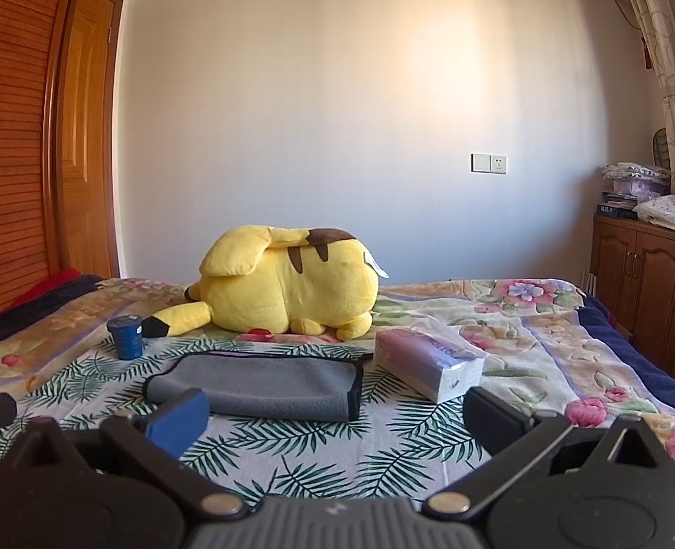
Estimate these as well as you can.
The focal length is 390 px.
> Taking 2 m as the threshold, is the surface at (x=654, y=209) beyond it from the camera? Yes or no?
No.
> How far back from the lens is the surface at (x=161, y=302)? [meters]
0.94 m.
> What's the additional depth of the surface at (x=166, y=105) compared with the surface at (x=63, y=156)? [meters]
0.31 m.
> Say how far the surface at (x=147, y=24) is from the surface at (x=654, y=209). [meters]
2.60 m.
